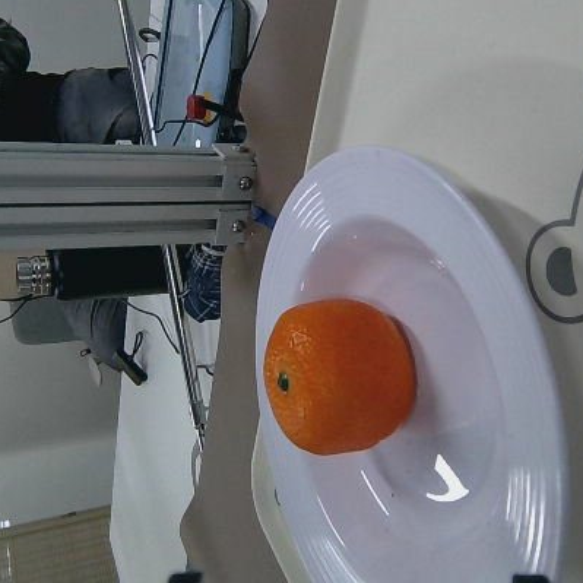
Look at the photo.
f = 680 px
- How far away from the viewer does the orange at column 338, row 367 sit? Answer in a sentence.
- The distance between the lens and the orange at column 338, row 367 is 28.8 cm.
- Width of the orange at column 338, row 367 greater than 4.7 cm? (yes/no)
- yes
